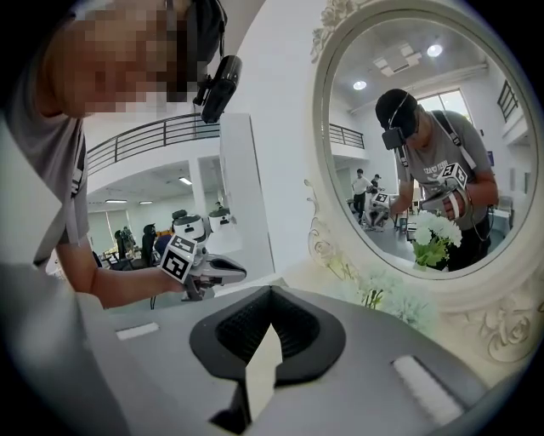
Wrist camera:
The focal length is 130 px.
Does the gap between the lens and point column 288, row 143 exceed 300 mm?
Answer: Yep.
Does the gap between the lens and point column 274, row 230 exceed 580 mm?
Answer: Yep.
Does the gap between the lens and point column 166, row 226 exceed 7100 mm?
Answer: Nope.
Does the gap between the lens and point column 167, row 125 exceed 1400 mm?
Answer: Yep.
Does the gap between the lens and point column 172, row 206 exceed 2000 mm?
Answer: Yep.
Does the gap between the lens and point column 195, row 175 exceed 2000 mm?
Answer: Yep.
